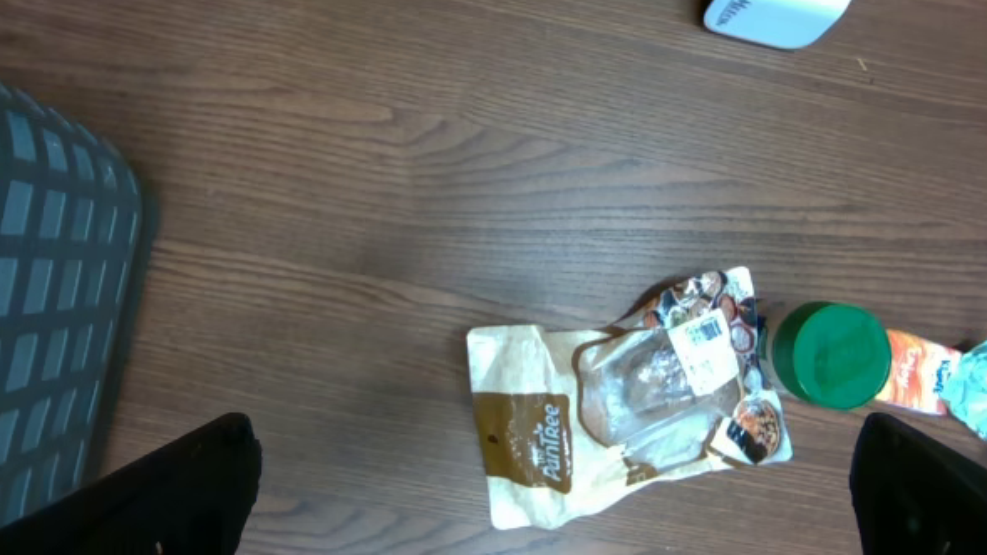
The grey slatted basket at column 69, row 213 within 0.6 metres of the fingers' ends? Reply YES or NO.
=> YES
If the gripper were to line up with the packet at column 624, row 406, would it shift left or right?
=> right
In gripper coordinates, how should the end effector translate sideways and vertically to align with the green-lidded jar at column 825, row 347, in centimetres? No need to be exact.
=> 18 centimetres right; 13 centimetres down
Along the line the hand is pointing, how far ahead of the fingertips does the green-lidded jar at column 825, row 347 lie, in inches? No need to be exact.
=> roughly 8 inches
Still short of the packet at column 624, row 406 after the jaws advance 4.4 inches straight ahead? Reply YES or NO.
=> YES
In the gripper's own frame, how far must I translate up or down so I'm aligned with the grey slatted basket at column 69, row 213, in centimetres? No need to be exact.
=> 3 centimetres down
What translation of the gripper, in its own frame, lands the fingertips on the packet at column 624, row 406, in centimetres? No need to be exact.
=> 7 centimetres right; 19 centimetres down; 23 centimetres forward
